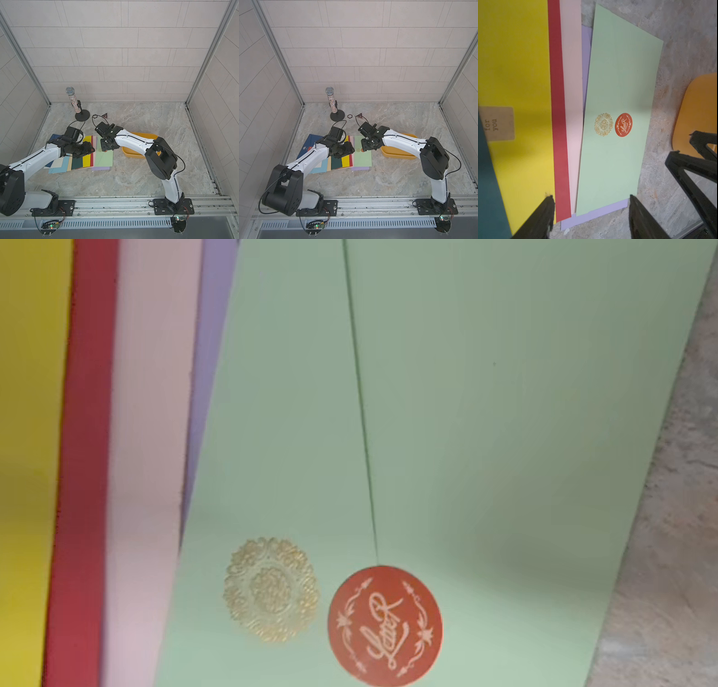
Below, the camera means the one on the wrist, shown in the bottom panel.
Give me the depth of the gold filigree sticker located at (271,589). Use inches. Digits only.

6.8

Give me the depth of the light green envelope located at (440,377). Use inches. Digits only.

6.1

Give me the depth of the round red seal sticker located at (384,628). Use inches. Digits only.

6.4

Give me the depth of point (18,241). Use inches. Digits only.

7.3

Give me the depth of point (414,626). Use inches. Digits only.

6.3

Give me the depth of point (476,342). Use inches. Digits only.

6.0

